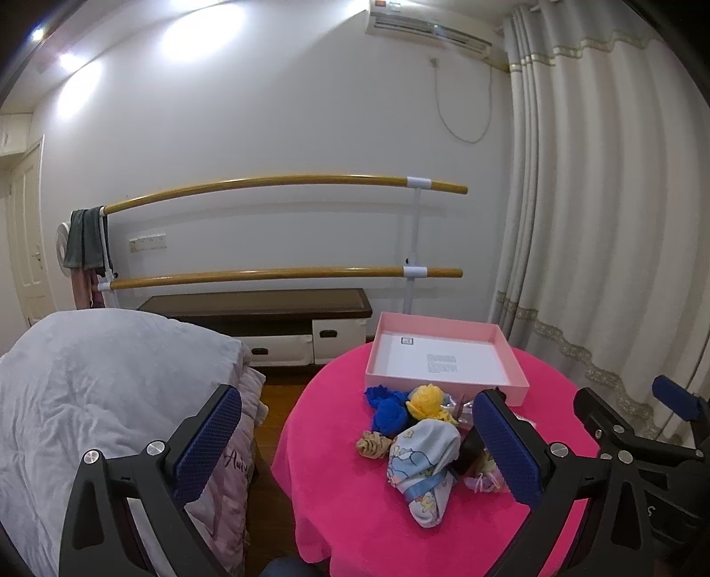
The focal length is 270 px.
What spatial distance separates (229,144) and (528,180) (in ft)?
5.48

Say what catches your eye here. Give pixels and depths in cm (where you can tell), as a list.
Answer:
- open pink box (443, 359): 53.3 cm
- dark low bench (261, 310): 135.2 cm
- grey quilt (98, 382)
- yellow knit toy (425, 400): 36.9 cm
- tan scrunchie (373, 444): 33.4 cm
- light blue printed cloth bag (423, 461): 27.0 cm

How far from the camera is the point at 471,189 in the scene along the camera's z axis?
1.47 m

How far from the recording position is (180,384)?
1.482 feet

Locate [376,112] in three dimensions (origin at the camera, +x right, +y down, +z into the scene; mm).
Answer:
(106, -1062, 1224)

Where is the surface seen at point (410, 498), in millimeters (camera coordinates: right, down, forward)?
(59, 208, 250)

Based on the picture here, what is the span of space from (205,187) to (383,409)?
48.39 inches

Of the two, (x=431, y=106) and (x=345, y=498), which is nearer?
(x=345, y=498)

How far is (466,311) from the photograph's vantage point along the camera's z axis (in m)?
1.84

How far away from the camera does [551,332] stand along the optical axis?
1.24 m

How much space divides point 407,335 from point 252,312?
0.97m

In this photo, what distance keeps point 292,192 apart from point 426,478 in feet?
4.75

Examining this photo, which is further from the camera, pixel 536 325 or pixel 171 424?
pixel 536 325

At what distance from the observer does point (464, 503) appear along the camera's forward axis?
0.844 feet

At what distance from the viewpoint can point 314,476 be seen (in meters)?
0.30

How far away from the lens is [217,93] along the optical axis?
1.03 meters

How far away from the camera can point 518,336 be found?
1.47 m

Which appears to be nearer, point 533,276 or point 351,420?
point 351,420
